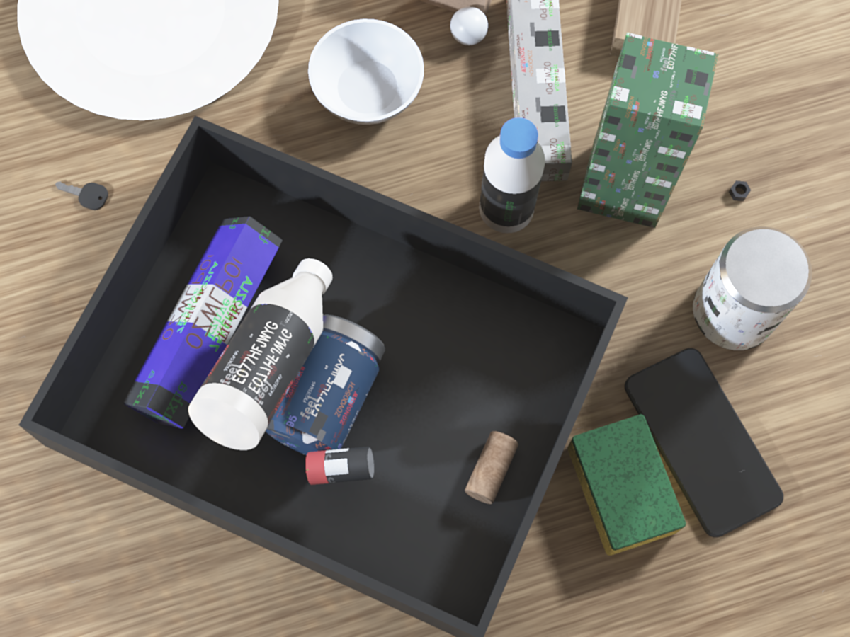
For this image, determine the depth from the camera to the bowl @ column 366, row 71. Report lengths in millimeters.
1176
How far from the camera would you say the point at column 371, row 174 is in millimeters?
1147
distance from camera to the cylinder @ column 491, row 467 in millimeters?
1033
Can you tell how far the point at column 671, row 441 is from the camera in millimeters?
1062
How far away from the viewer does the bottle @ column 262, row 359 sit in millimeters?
952
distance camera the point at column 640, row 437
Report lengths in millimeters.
1034
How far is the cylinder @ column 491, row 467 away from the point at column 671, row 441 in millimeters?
157
